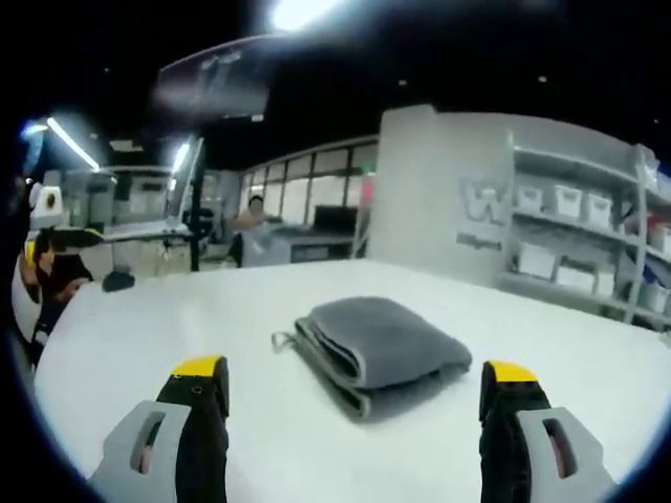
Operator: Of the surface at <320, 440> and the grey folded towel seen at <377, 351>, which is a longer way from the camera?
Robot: grey folded towel seen at <377, 351>
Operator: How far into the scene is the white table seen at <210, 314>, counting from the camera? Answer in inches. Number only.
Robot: 12.8
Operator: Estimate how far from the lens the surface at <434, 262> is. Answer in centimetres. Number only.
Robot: 251.0
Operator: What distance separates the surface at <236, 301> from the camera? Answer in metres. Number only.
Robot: 0.403
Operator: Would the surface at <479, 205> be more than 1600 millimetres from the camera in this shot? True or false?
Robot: True
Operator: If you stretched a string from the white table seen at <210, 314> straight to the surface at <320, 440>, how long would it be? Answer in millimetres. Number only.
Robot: 292
